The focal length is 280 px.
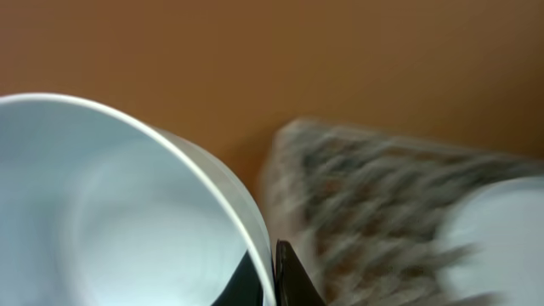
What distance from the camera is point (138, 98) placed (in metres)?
0.362

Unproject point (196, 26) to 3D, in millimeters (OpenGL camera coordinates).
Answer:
(-78, 136, -297)

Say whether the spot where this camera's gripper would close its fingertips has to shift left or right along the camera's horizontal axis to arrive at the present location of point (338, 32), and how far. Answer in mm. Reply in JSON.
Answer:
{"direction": "right", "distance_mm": 78}

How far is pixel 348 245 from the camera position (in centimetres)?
36.7

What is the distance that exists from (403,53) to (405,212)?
8.76 inches

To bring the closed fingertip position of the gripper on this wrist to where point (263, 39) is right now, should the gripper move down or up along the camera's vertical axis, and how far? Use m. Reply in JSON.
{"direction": "up", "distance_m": 0.162}

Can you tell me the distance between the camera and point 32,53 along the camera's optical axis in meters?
0.313

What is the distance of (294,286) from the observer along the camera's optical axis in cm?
6.2

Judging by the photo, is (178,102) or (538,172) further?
(538,172)

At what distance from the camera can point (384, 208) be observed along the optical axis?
0.402m

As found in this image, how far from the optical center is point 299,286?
6.3 cm

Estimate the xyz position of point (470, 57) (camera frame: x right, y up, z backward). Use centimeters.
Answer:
(24.7, 11.7, -33.5)

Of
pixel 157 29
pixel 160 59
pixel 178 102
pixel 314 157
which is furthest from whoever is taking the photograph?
pixel 314 157

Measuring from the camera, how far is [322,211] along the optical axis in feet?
1.267

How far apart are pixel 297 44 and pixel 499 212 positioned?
32.2 cm

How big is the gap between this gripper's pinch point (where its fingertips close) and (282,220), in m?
0.217

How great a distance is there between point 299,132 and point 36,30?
0.322 m

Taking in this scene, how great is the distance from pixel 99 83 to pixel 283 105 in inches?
9.34

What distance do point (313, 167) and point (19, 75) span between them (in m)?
0.396

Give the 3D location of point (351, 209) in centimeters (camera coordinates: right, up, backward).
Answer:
(11.8, -8.2, -39.4)

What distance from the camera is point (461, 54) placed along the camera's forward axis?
0.333 metres

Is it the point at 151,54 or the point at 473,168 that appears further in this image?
the point at 473,168

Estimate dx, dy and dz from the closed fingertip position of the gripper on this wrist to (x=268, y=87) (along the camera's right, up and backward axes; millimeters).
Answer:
(-1, 119, -261)

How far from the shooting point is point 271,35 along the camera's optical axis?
1.006 feet

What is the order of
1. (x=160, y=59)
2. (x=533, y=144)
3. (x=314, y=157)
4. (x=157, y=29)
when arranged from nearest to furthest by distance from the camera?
(x=157, y=29)
(x=160, y=59)
(x=314, y=157)
(x=533, y=144)

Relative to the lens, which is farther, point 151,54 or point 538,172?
point 538,172

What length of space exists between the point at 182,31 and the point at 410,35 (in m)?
0.257
